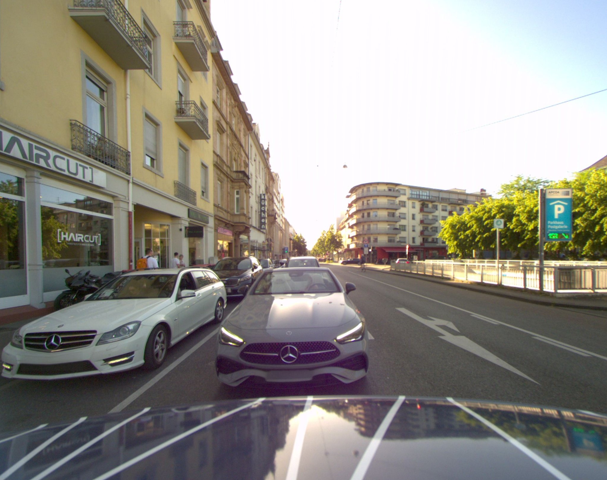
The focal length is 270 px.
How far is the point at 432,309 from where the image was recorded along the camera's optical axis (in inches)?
327

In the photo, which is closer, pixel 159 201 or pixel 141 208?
pixel 141 208

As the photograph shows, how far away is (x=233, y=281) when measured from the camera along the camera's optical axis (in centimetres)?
946

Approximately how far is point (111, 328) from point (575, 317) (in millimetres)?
10926

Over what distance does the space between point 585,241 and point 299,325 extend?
1032 inches

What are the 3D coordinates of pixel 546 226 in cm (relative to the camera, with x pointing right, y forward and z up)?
(916, 1005, 49)

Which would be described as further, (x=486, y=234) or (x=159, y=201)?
(x=486, y=234)

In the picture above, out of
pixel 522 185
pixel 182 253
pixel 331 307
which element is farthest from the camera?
pixel 522 185

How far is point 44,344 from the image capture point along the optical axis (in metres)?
3.25

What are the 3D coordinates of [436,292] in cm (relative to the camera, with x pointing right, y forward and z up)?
(613, 1217, -245)

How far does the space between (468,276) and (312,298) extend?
1291cm

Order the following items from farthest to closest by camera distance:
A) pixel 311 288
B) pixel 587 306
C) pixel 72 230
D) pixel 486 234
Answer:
pixel 486 234 > pixel 72 230 > pixel 587 306 > pixel 311 288

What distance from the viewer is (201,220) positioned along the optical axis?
17.1 meters

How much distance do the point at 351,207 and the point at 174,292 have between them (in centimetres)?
7304

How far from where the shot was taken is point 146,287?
194 inches

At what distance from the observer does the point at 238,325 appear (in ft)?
11.0

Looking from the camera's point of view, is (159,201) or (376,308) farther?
(159,201)

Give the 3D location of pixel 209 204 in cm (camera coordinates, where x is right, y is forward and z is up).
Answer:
(-632, 1865, 230)

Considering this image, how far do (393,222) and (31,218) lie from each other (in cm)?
6157

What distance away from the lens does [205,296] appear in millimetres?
5981

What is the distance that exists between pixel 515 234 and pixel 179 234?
32.1m

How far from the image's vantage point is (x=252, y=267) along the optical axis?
11.2 meters

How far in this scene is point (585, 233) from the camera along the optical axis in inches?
753
